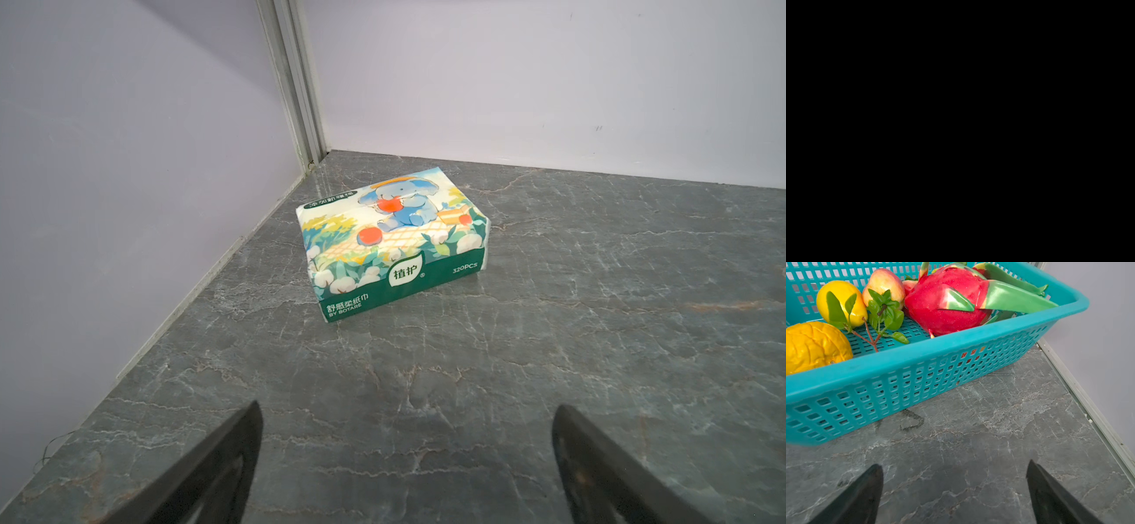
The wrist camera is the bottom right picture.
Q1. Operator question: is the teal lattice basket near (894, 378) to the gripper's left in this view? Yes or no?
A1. Yes

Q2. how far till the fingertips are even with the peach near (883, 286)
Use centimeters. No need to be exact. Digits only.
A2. 19

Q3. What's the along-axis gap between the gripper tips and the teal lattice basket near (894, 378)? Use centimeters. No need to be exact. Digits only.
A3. 5

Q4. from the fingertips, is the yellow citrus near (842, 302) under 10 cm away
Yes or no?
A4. No

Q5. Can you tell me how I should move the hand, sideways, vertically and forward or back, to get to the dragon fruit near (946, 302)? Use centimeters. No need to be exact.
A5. left by 1; up by 7; forward by 16

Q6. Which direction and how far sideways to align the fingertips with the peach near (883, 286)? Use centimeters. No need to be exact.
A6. left by 9

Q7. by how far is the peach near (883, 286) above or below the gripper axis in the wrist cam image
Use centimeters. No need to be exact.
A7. up by 9

